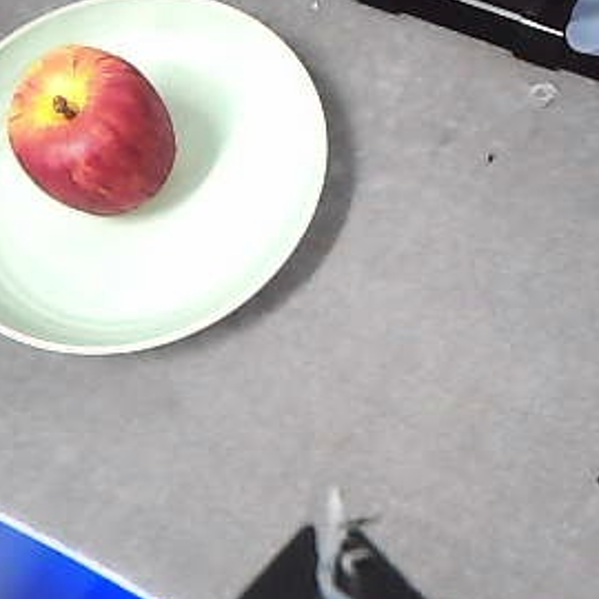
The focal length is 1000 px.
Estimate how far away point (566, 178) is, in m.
0.480
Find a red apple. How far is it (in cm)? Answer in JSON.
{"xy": [92, 127], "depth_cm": 43.4}
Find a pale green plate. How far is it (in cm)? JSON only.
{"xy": [202, 207], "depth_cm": 49.1}
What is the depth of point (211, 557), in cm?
43.1
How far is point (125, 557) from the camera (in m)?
0.434
